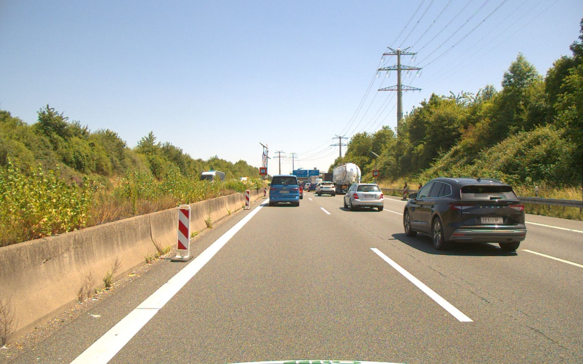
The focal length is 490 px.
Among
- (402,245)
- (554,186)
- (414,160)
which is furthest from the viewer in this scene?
(414,160)

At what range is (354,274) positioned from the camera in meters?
7.97

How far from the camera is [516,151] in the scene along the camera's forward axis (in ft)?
123

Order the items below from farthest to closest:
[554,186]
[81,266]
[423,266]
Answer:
[554,186], [423,266], [81,266]

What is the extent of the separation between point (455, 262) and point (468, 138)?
48008mm

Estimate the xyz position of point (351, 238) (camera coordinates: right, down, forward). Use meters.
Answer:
(1.50, 1.53, 13.26)

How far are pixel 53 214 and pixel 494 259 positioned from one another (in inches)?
309

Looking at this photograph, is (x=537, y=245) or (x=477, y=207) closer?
(x=477, y=207)

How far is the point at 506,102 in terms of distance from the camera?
52.3 meters

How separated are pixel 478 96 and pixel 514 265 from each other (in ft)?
186

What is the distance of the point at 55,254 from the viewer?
5.77 metres

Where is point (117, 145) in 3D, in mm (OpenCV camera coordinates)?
(-28367, -5050, 77718)

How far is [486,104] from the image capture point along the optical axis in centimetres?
6048

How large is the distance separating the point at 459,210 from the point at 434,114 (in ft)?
192

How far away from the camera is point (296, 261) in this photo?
9.46m

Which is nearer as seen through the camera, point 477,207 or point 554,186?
point 477,207

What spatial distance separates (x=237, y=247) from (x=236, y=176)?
23.2 meters

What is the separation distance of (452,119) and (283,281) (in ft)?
202

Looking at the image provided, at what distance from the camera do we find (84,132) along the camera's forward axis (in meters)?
72.0

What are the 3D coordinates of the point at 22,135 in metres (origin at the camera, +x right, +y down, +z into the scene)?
(-29.50, -4.43, 52.74)

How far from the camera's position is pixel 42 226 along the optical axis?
585 centimetres

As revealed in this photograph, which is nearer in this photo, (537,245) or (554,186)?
(537,245)

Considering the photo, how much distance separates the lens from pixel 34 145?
2083 inches
